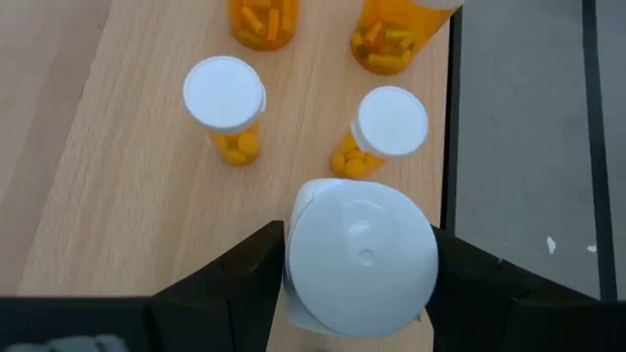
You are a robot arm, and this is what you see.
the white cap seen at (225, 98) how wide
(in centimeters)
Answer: approximately 2.7cm
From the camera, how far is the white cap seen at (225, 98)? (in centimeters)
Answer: approximately 10.6cm
